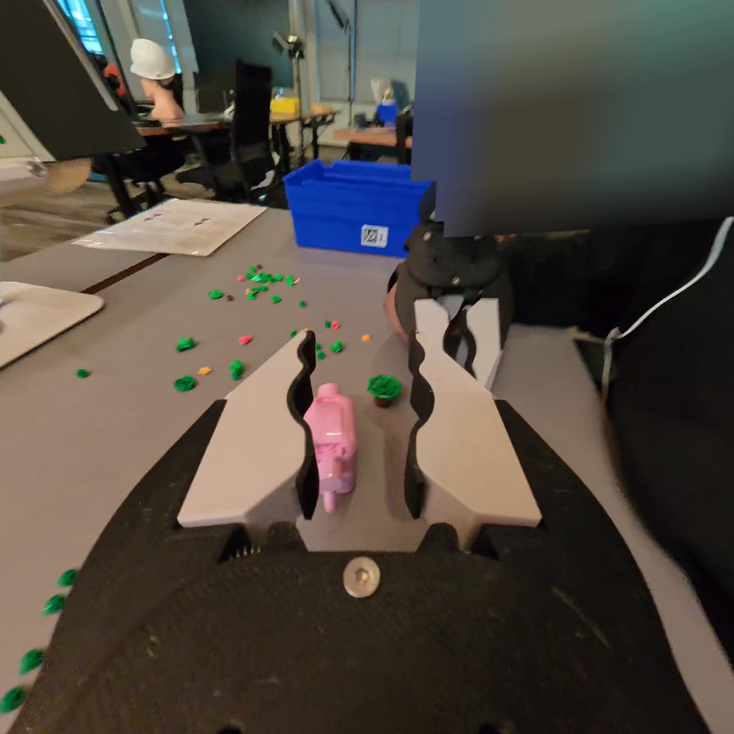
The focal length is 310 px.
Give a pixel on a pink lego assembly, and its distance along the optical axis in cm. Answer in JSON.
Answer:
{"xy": [333, 432], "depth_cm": 18.5}

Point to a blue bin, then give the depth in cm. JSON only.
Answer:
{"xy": [357, 206], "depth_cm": 47.0}

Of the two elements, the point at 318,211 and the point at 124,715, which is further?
the point at 318,211

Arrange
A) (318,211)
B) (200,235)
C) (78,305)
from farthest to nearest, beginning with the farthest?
1. (200,235)
2. (318,211)
3. (78,305)

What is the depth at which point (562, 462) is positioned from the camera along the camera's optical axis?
0.243ft

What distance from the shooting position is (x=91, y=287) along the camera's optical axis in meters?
0.391

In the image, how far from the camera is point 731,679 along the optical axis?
150 millimetres

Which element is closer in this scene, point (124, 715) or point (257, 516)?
point (124, 715)

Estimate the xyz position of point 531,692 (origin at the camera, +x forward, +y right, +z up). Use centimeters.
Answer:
(3.9, 2.1, -4.2)

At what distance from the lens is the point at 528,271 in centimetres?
37.6

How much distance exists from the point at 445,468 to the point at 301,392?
0.171 ft

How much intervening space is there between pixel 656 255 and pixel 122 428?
47.6 cm

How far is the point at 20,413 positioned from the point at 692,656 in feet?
1.503

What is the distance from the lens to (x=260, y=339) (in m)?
0.333

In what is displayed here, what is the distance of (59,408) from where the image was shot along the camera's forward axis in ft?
0.811

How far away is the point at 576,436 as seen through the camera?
25.8 centimetres

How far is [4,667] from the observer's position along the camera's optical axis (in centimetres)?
13.8

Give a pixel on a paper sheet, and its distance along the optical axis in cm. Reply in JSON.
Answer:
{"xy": [171, 226], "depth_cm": 56.9}

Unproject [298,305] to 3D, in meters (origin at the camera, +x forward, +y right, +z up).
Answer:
(0.390, -0.087, 0.078)

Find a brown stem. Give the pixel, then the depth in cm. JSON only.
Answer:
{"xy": [383, 402], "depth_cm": 26.2}

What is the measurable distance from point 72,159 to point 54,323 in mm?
162

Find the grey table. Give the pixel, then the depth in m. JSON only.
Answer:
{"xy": [119, 457], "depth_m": 0.219}
